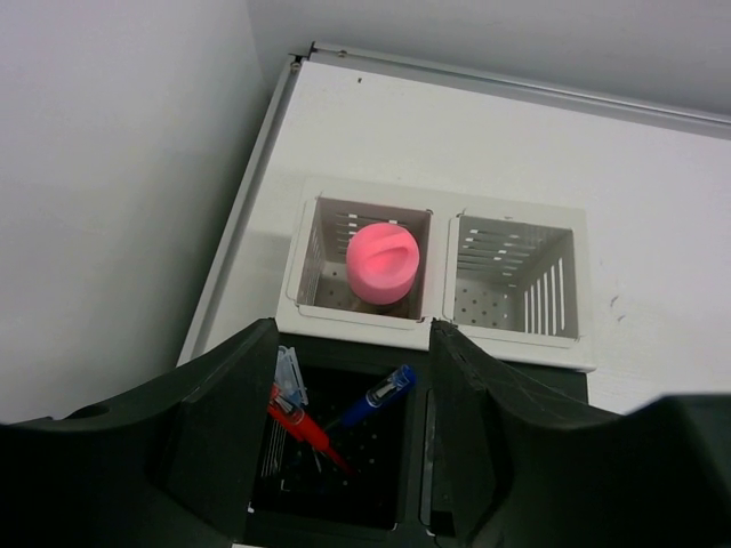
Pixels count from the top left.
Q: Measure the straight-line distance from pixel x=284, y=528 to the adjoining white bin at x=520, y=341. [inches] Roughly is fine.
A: 6 in
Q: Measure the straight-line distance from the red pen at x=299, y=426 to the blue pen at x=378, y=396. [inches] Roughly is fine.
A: 2 in
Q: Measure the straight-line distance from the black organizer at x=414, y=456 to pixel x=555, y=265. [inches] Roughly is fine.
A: 6 in
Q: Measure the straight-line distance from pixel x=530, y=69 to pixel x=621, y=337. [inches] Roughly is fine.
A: 13 in
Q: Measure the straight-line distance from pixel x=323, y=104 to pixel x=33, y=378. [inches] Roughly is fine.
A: 14 in
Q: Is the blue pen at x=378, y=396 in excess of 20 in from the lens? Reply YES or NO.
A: NO
